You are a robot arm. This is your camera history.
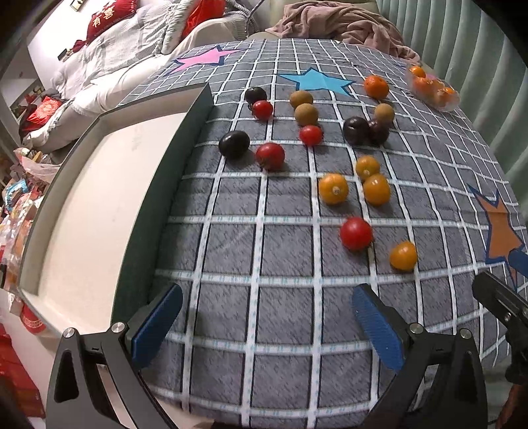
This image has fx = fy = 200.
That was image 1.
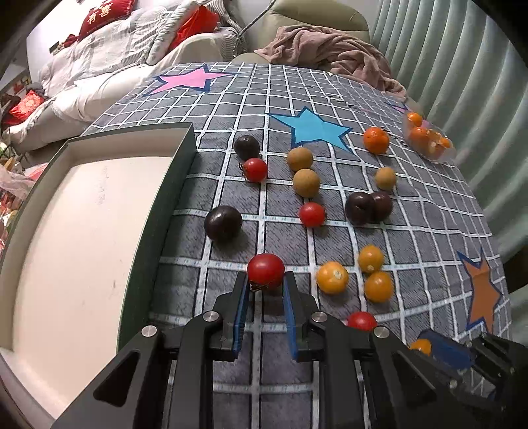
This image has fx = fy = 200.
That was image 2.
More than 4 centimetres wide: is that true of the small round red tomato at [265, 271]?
nope
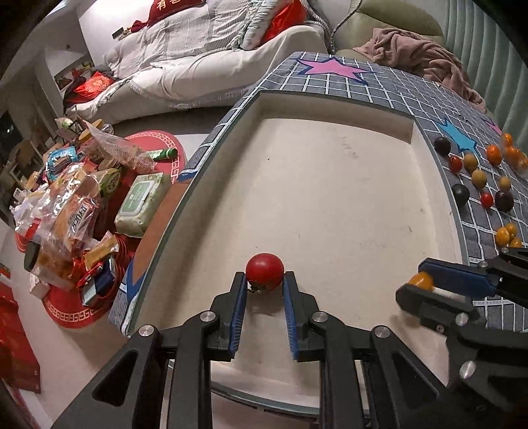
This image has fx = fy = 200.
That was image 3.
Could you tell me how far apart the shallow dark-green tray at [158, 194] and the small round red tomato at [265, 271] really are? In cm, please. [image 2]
9
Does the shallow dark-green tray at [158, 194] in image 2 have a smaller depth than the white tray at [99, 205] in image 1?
yep
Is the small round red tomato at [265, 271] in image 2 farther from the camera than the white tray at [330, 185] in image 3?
nope
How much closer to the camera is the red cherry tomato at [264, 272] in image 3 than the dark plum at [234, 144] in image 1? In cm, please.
5
